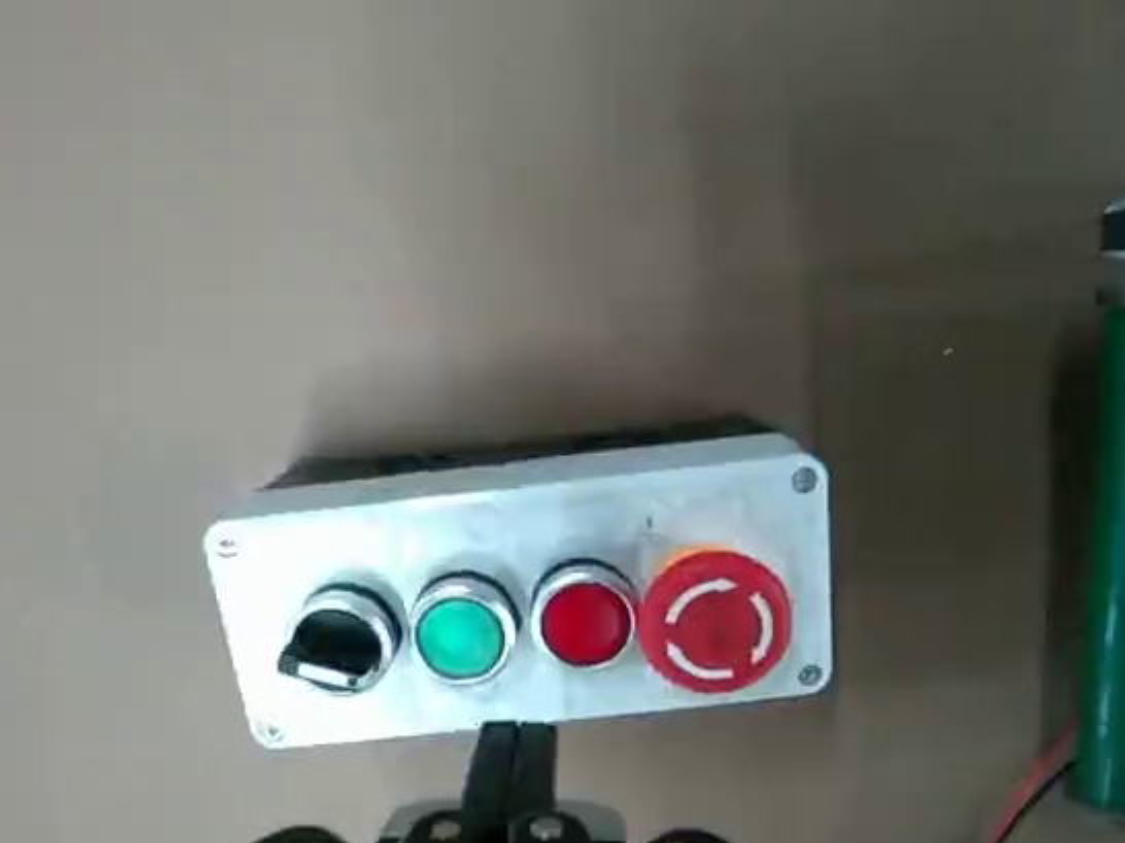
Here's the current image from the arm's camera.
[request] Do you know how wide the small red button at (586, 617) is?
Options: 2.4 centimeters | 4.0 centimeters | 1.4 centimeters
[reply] 2.4 centimeters
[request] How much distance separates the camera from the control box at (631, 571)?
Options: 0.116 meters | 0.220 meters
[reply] 0.220 meters
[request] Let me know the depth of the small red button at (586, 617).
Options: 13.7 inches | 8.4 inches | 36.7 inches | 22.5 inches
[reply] 8.4 inches
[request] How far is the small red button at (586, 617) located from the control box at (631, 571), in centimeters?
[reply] 1.9 centimeters
